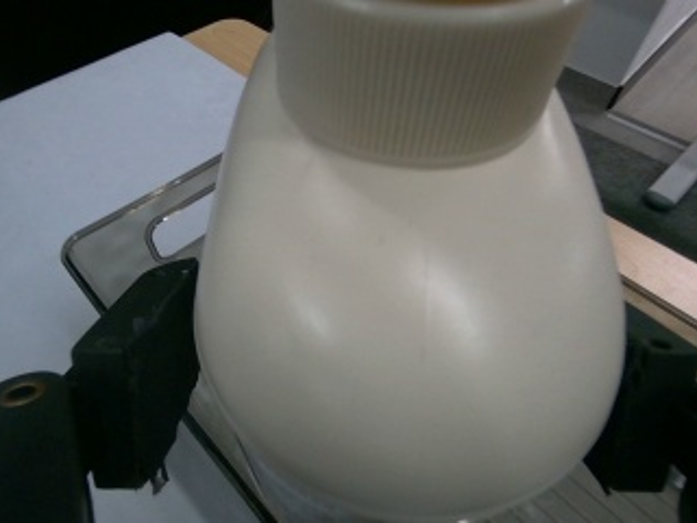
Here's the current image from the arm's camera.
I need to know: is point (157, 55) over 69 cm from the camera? no
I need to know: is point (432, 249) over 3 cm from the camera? yes
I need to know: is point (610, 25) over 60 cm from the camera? yes
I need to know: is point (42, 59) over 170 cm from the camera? no
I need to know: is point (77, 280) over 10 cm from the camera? yes
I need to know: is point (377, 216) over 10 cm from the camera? no
